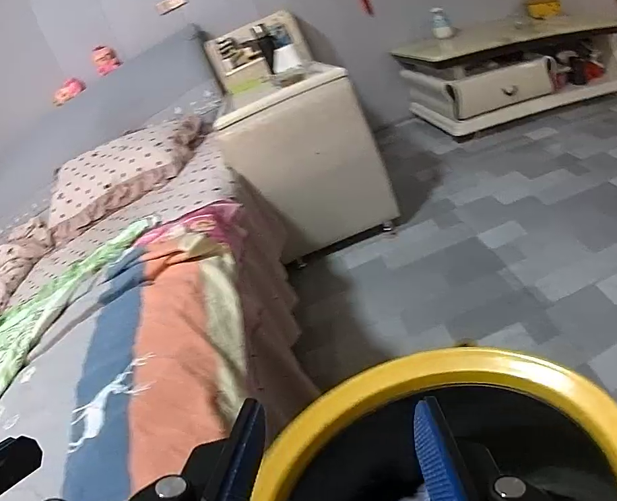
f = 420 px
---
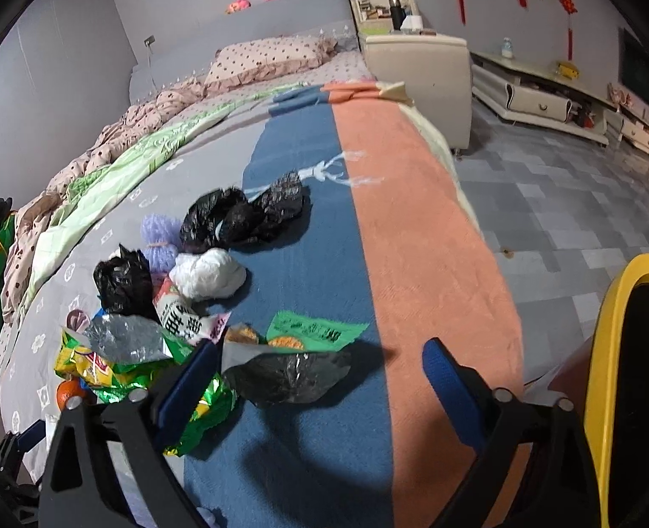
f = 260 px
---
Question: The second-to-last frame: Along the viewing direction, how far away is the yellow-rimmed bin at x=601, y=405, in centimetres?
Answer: 19.8 centimetres

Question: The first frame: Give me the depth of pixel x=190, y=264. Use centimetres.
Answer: 66.3 centimetres

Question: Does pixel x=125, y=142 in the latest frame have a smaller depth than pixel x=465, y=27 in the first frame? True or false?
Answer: true

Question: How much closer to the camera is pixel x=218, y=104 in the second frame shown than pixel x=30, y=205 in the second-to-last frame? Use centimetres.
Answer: 94.3 centimetres

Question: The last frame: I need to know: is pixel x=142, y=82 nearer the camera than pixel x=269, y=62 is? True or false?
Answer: false

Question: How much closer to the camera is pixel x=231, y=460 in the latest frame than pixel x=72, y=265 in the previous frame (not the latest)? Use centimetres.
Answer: 119.3 centimetres

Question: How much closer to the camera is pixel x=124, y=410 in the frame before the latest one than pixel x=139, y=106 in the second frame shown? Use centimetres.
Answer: 83.3 centimetres

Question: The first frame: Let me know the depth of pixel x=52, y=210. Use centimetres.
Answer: 168.6 centimetres

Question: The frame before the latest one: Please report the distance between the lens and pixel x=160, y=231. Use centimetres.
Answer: 99.1 centimetres

